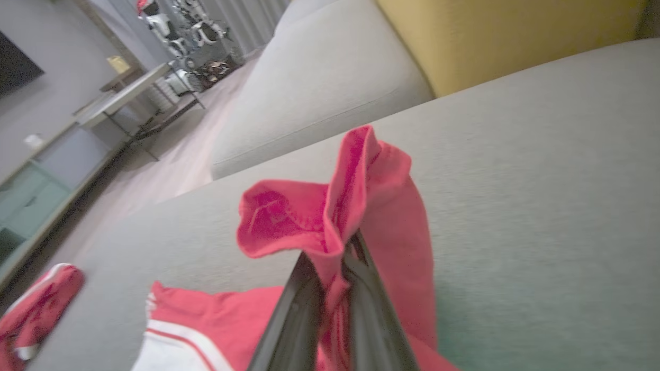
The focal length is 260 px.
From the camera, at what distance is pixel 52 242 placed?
74.20 inches

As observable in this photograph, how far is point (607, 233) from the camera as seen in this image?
0.167 metres

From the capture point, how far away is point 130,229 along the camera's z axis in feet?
1.639

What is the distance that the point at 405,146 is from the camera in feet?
1.037

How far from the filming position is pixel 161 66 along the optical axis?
6.642ft

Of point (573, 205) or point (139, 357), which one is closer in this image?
point (573, 205)

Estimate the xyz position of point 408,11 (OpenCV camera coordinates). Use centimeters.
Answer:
(16.3, -36.2, 56.6)

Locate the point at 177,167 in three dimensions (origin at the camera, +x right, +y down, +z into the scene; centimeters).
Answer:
(-101.1, -11.7, 173.5)

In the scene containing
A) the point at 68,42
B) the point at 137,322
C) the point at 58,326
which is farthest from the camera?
the point at 68,42

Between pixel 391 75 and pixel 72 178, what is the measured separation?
96.45 inches

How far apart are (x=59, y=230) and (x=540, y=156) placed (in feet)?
9.729

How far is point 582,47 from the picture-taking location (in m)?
0.400

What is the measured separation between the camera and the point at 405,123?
35.9 cm

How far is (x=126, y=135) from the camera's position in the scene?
242.7 cm

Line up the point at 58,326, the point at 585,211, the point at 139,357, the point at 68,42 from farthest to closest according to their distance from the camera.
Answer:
the point at 68,42 > the point at 58,326 > the point at 139,357 > the point at 585,211

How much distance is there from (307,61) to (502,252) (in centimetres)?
74.5

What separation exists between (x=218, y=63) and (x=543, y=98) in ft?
11.011

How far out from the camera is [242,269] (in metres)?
0.278

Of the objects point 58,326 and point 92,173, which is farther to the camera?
point 92,173

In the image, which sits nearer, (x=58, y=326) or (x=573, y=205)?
(x=573, y=205)

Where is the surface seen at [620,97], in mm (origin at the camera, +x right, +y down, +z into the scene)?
(283, -87, 245)

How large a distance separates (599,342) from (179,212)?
0.527 m
